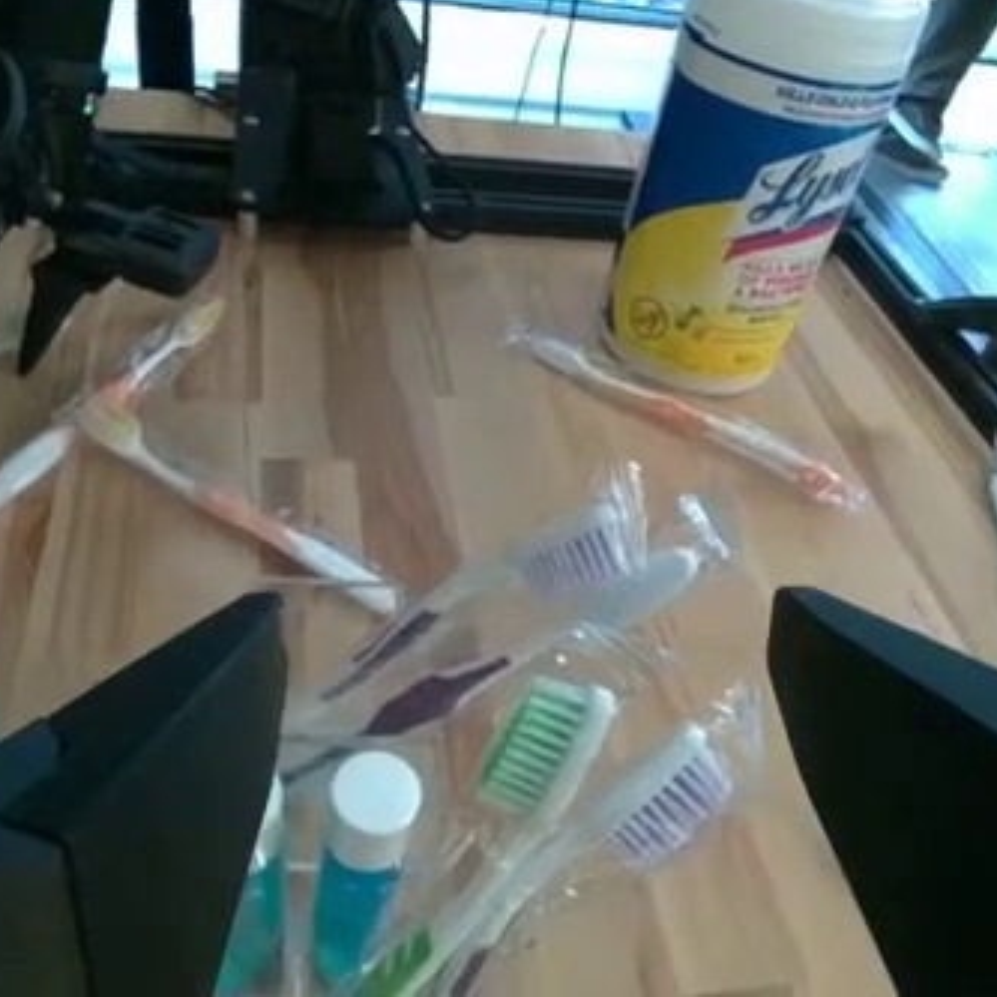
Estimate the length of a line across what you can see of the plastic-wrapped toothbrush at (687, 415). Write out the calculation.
Physical span: about 20.8 cm
Edge pixels: (518, 332), (865, 502)
Span in the image = sqrt((865 - 518)^2 + (502 - 332)^2) = 386 px
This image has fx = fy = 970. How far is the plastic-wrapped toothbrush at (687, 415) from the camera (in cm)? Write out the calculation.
Depth = focal length * physical span / span in the image = 970 * 20.8 / 386 = 52.3 cm
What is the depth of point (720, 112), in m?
0.448
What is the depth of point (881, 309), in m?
0.643
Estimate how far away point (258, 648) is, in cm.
9.2
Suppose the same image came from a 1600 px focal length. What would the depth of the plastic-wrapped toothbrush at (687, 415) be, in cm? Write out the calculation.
Depth = focal length * physical span / span in the image = 1600 * 20.8 / 386 = 86.2 cm
